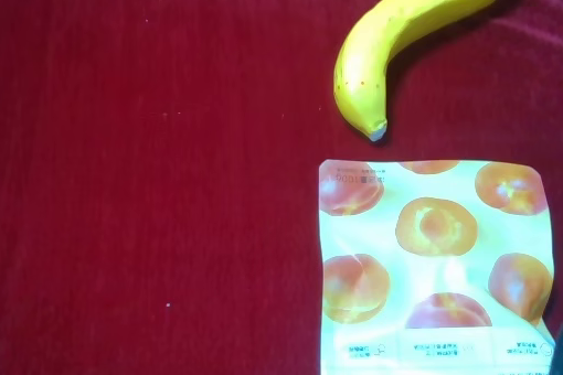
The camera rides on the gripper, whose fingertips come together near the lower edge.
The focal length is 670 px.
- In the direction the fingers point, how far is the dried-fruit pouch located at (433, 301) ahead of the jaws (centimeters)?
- 21.0cm
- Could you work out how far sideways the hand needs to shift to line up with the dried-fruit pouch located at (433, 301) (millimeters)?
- right: 96mm
